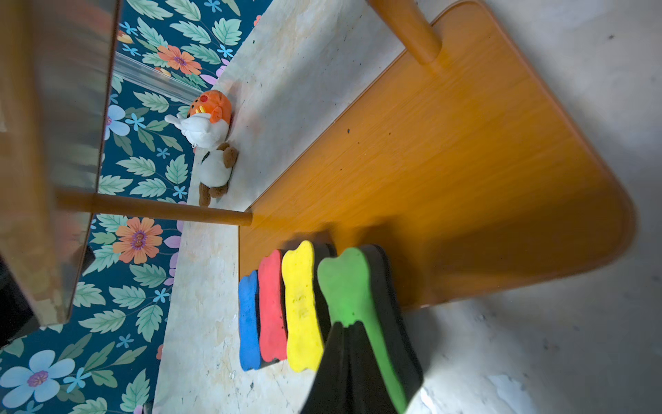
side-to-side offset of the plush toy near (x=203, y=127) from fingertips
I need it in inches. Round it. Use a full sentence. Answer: Seen from the wrist camera, the plush toy near (x=203, y=127) is offset from the fingertips by 9in left.
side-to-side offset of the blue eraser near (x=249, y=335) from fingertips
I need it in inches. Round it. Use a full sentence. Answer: Seen from the wrist camera, the blue eraser near (x=249, y=335) is offset from the fingertips by 3in left.
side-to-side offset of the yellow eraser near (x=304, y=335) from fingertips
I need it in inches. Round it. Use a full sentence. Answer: Seen from the wrist camera, the yellow eraser near (x=304, y=335) is offset from the fingertips by 1in left.
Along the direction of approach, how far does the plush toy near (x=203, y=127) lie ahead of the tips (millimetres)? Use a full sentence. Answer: For the fingertips to be even with the plush toy near (x=203, y=127), the arm must advance 317mm.
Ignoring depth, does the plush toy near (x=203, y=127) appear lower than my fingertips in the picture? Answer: No.
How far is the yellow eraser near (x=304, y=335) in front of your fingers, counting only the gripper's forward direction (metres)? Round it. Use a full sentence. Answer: Only counting the approach direction, the yellow eraser near (x=304, y=335) is forward of the fingertip plane by 0.03m.
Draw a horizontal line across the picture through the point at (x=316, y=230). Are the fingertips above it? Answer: No.
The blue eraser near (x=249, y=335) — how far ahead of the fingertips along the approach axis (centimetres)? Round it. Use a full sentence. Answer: The approach depth from the fingertips to the blue eraser near (x=249, y=335) is about 6cm.
